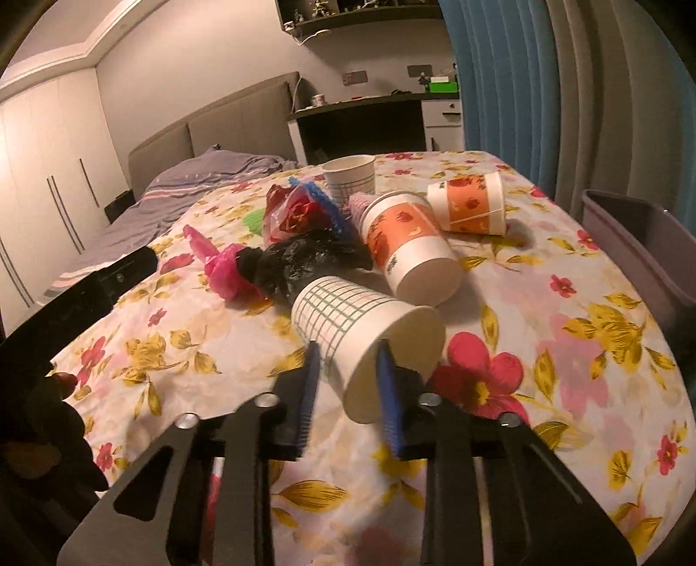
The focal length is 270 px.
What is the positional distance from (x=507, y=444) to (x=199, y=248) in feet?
0.95

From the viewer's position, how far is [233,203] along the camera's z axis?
557 millimetres

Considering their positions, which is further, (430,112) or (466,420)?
(430,112)

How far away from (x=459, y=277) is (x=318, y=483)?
0.17m

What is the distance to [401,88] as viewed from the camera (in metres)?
1.49

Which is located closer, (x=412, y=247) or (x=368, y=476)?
(x=368, y=476)

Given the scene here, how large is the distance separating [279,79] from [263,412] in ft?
6.71

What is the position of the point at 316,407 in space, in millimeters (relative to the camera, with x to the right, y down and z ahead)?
(-19, 77, 156)

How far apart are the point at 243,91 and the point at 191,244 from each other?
1951 millimetres

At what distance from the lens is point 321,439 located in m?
0.14

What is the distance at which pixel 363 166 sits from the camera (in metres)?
0.29

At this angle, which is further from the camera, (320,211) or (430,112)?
(430,112)

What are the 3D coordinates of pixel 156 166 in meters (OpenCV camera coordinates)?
(-1.633, -1.023, 1.737)

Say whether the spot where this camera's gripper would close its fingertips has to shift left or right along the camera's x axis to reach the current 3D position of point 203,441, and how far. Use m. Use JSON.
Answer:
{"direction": "left", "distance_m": 0.042}

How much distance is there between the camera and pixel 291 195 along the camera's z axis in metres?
0.25

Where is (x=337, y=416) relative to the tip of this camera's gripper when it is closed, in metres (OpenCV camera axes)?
(-0.006, 0.043, 0.020)

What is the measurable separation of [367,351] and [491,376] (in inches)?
3.81

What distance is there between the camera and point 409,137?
131.5 cm

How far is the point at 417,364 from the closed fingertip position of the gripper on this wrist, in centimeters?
3.8

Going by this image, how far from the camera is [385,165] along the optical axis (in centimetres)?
54.1

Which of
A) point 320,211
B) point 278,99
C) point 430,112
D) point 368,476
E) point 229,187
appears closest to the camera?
point 368,476

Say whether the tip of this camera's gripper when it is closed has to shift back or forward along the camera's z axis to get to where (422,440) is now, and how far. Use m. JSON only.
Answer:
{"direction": "back", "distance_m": 0.067}

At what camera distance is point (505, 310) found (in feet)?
0.60

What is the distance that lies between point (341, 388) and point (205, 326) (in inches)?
7.22

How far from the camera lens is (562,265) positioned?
0.671ft

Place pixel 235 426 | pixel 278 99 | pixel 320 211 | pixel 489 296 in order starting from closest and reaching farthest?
1. pixel 235 426
2. pixel 489 296
3. pixel 320 211
4. pixel 278 99

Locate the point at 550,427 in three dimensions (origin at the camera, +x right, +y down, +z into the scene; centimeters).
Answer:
(12.0, 8.3, 10.6)
